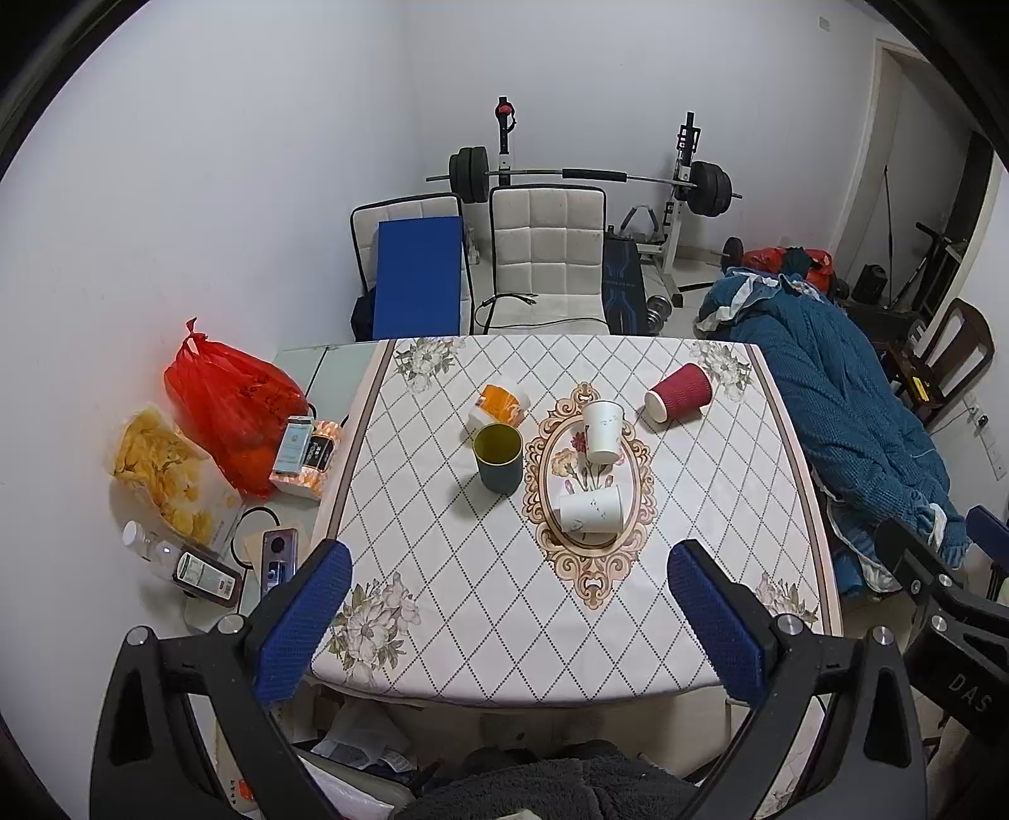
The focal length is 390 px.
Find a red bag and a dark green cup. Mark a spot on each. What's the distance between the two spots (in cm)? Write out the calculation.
Red bag: at (233, 400), depth: about 55.2 cm
Dark green cup: at (499, 442), depth: about 57.4 cm
Gap in the image plane: about 47.2 cm
Depth gap = 57.4 - 55.2 = 2.2 cm
Distance = sqrt(gap in the image plane^2 + depth gap^2) = sqrt(47.2^2 + 2.2^2) = 47.3 cm
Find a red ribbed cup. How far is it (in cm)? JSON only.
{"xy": [685, 391], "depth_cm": 62.8}
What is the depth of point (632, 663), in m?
0.443
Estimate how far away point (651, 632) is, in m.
0.466
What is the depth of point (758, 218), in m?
1.950
